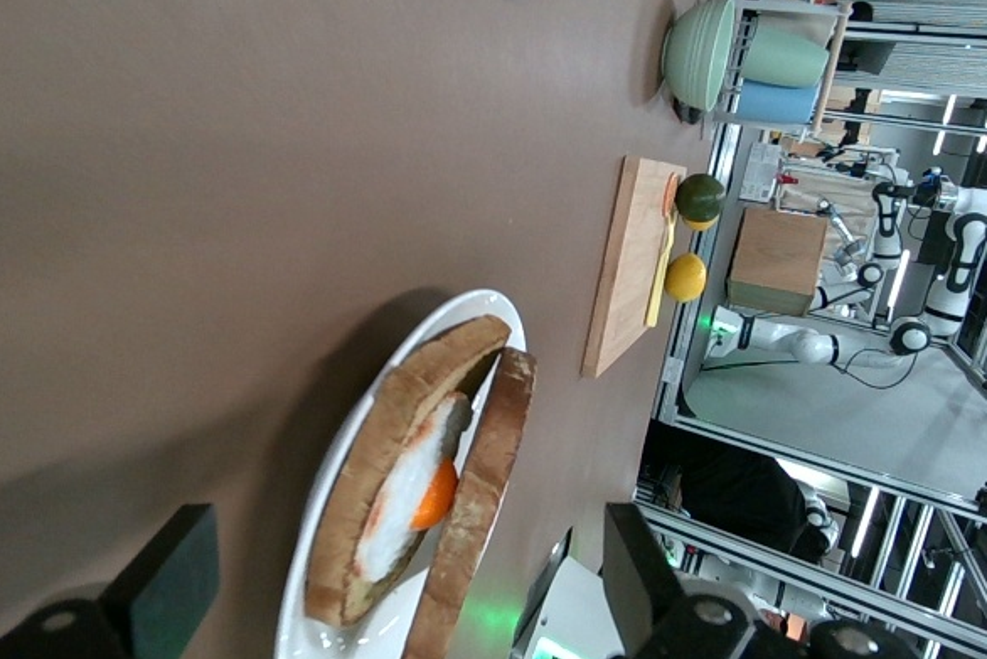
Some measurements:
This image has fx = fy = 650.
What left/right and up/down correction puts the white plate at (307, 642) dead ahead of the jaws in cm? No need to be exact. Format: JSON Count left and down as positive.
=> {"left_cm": 5, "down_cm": 10}
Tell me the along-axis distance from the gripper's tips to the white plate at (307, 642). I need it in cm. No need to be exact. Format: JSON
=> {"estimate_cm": 10}
